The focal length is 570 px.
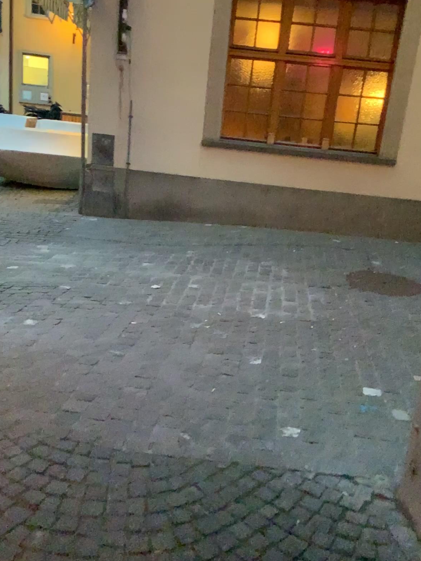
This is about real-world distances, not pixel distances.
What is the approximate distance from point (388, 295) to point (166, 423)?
2.90m

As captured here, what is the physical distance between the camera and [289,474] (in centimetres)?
229

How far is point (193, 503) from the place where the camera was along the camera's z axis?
208 cm

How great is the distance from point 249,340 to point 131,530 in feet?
6.23

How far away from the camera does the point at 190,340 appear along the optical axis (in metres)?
3.63

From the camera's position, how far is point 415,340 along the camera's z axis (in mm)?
3880

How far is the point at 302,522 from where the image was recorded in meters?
2.02

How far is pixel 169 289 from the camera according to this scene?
468 centimetres

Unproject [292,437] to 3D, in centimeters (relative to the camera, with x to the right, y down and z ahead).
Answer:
(37, 70, 256)

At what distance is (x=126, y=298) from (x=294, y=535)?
2710mm

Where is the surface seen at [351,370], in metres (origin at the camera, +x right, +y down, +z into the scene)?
(0.82, 0.52, 3.32)

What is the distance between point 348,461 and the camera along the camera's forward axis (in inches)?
94.4

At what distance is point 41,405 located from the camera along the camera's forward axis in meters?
2.65

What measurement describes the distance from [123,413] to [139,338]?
3.18 ft

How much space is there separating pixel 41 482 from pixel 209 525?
0.64m

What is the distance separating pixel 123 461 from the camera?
2300 mm

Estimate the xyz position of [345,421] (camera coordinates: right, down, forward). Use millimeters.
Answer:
(646, 672, 2722)

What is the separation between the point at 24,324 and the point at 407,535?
2573 millimetres
